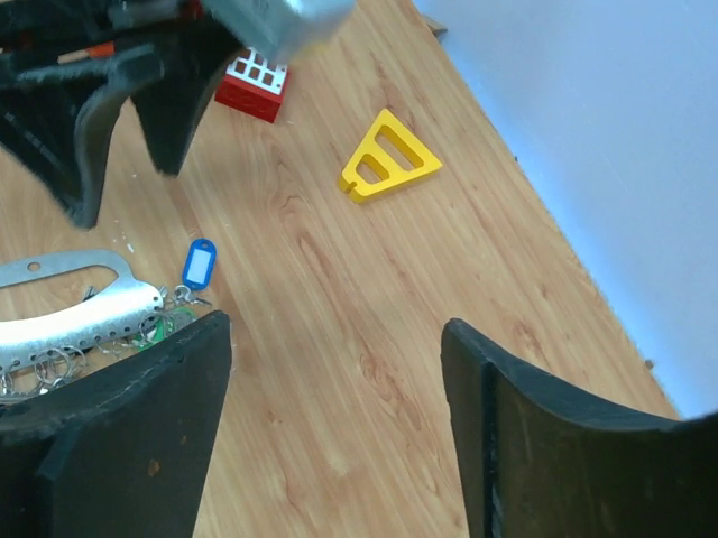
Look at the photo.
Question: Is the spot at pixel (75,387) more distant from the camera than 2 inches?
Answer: Yes

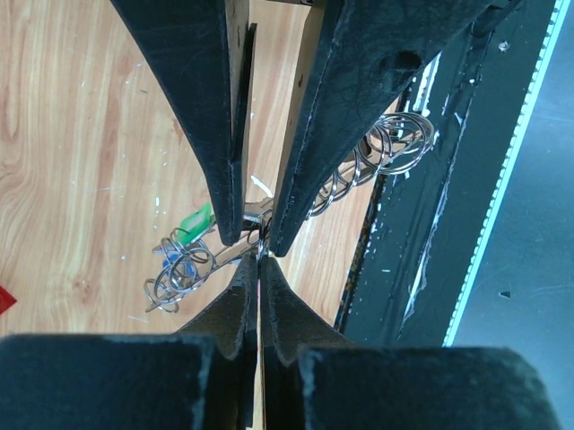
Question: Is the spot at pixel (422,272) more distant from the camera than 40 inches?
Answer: No

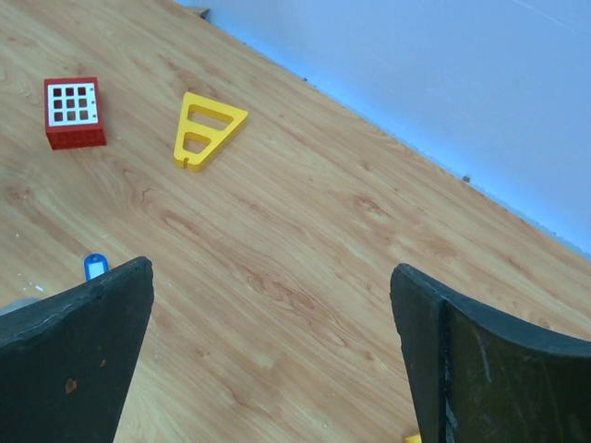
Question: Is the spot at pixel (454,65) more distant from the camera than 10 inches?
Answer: Yes

